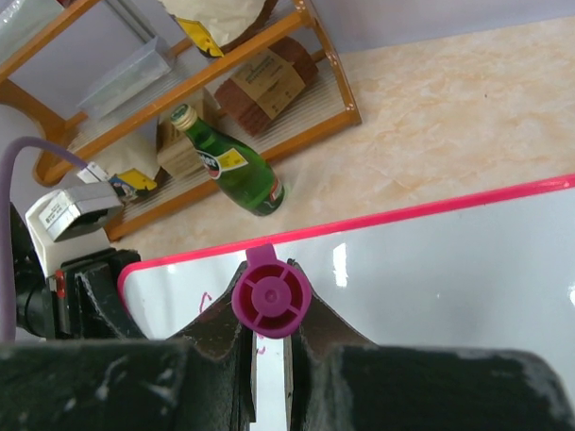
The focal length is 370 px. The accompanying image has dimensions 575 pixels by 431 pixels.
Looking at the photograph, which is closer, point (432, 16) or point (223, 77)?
point (432, 16)

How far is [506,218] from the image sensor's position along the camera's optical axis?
0.532 ft

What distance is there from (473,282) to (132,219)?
0.60 m

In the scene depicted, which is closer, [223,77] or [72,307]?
[72,307]

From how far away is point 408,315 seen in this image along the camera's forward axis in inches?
7.36

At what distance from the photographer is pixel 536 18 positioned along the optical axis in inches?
18.29

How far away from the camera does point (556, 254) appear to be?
0.511 ft

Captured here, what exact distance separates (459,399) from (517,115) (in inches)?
18.26

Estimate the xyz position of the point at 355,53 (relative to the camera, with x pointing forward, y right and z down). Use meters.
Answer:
(0.608, 0.111, -0.266)

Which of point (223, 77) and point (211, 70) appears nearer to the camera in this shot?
point (211, 70)

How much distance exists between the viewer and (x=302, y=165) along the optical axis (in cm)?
53.9

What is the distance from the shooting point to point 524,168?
0.38 m

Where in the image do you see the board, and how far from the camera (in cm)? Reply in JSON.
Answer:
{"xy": [445, 273], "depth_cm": 17.6}

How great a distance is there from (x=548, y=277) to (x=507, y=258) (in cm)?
1.7

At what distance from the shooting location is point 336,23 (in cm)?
60.1

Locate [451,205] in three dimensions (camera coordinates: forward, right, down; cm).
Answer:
(17.1, 7.6, -0.5)

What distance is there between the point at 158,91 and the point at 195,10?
0.15 m

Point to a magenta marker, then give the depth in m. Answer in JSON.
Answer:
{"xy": [271, 298], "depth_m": 0.078}

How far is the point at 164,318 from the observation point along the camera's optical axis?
26.4 centimetres
